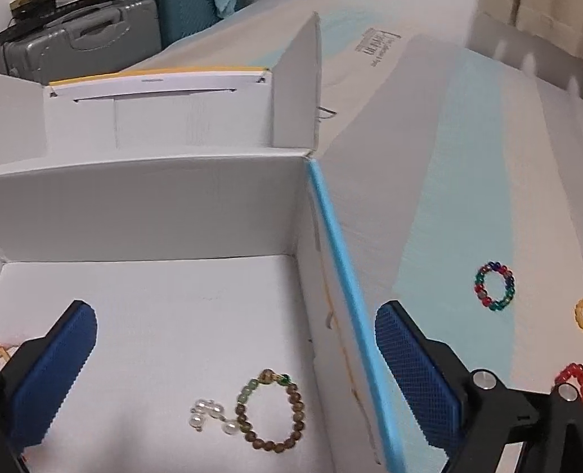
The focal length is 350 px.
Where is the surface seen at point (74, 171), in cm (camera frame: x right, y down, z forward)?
(-17.1, -5.1, 23.2)

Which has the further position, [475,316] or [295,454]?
[475,316]

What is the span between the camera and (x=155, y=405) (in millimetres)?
233

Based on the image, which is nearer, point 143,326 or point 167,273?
point 143,326

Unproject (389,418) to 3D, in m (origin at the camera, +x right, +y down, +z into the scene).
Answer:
(0.049, 0.086, 0.144)

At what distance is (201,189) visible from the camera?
0.27m

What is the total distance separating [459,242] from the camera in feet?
1.27

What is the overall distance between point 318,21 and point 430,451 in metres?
0.36

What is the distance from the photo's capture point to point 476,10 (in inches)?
33.72

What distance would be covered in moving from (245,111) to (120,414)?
403 millimetres

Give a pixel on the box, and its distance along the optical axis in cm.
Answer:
(129, 203), 26.7 cm

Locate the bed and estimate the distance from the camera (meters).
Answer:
[483, 158], 0.540 meters

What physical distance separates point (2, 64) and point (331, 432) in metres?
0.99

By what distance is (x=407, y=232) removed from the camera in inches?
15.35

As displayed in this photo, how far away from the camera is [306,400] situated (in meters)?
0.25

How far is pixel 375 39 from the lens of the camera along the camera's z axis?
0.89 m

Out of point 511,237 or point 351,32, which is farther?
point 351,32

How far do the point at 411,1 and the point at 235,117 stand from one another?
94.0cm

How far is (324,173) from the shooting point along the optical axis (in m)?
0.45
